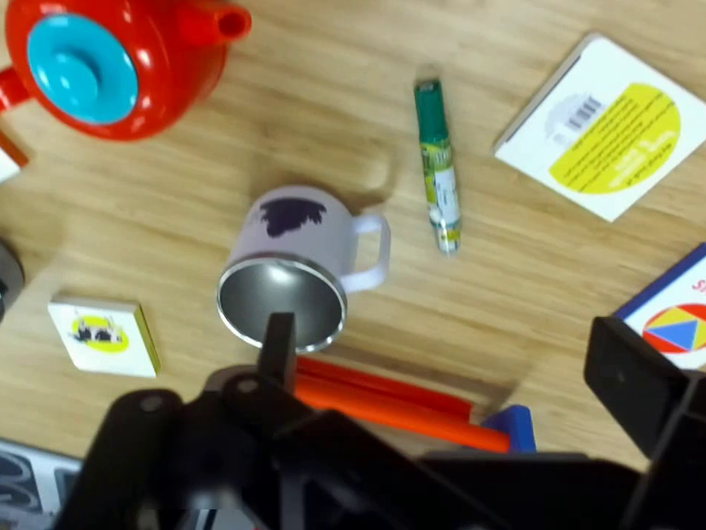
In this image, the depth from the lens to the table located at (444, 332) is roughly 51.2 cm.
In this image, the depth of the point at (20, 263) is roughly 51.1 cm.
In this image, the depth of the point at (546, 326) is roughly 49.2 cm.
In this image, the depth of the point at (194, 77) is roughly 30.5 cm.
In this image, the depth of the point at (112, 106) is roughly 28.6 cm.
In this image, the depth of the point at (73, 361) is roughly 59.1 cm.
